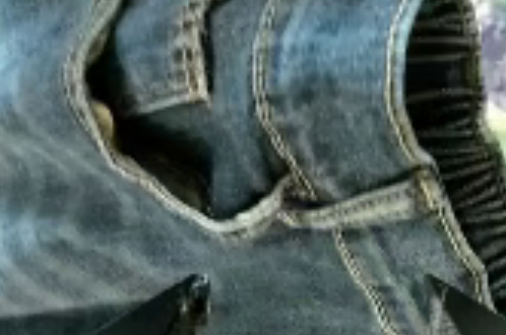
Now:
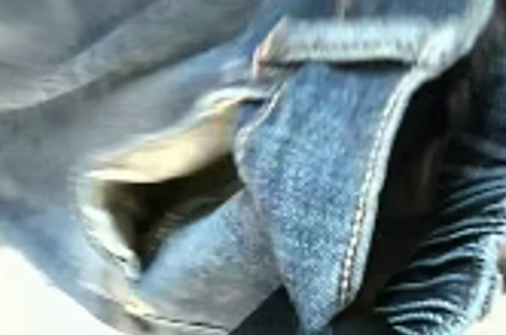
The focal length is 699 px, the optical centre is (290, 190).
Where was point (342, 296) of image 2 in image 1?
moved
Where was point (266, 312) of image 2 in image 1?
on the gripper
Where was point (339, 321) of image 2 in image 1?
on the gripper
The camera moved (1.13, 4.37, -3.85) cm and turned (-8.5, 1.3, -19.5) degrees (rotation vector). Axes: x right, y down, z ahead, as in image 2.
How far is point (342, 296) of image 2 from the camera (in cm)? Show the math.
In image 1: it moved, so can't triangulate
Depth: about 13.8 cm
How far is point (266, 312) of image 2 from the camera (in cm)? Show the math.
In image 1: it moves with the camera, so can't triangulate
Depth: about 14.4 cm
